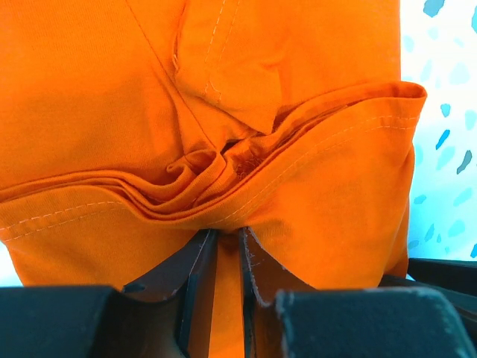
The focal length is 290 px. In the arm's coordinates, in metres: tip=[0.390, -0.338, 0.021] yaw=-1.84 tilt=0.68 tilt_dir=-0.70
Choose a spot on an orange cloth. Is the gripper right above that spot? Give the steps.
Orange cloth: at (159, 121)
Spot straight below the gripper: (227, 229)
Offset right in the picture ≈ -0.031 m
Offset up in the picture ≈ 0.055 m
Picture right, in the arm's axes = (cos(yaw), sin(yaw)) = (cos(-1.84), sin(-1.84)) = (-0.266, -0.964)
Picture up, in the arm's axes = (-sin(yaw), cos(yaw)) = (0.964, -0.266)
Move = offset right × picture right + offset up × picture up = -0.031 × (-0.266, -0.964) + 0.055 × (0.964, -0.266) = (0.061, 0.015) m
New position = tip + move = (0.390, -0.338) + (0.061, 0.015) = (0.451, -0.323) m
Distance to move = √(0.061² + 0.015²) = 0.063 m
Lined up (within 0.02 m)? 0.063 ≥ 0.02, so no
